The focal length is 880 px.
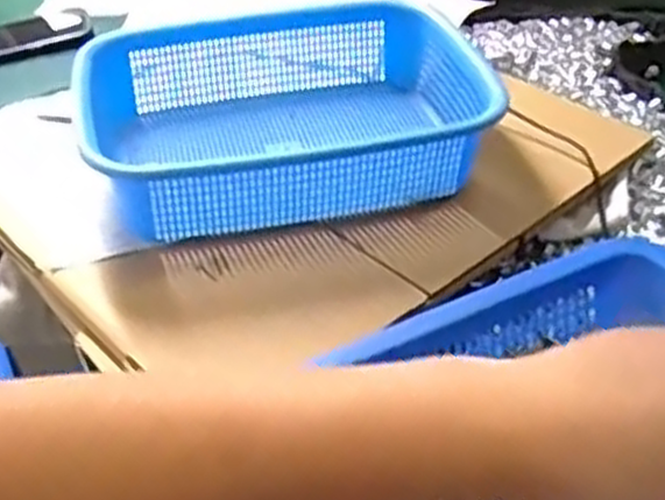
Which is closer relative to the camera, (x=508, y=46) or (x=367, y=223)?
(x=367, y=223)

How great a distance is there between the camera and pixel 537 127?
0.67 meters

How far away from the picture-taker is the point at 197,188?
1.803 ft

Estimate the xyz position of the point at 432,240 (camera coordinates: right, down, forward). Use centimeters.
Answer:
(6.6, -0.6, 58.3)

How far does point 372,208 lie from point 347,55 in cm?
17.7

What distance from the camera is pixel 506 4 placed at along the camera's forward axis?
1.04 meters

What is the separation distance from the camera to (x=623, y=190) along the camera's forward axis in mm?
641

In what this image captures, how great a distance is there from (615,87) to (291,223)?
36.0 centimetres

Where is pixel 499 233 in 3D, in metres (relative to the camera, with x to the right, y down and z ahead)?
(0.111, -0.011, 0.590)

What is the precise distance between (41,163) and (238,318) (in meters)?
0.30

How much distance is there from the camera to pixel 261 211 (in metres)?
0.58

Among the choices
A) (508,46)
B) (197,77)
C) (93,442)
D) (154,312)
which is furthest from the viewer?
(508,46)

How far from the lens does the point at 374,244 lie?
22.81 inches

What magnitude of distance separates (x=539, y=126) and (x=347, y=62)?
0.16 metres

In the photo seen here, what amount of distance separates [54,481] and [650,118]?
61.0cm

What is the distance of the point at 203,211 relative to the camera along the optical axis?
56.6 centimetres

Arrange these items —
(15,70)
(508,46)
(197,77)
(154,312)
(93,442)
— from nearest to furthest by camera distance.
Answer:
(93,442), (154,312), (197,77), (508,46), (15,70)

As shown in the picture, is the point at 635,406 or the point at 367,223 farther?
the point at 367,223

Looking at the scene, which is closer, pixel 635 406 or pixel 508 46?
pixel 635 406

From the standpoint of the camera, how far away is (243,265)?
570 millimetres

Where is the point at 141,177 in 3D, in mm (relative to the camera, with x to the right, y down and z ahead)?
(-117, -44, 530)

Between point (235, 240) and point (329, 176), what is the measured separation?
76 mm

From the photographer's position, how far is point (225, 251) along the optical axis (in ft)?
1.90
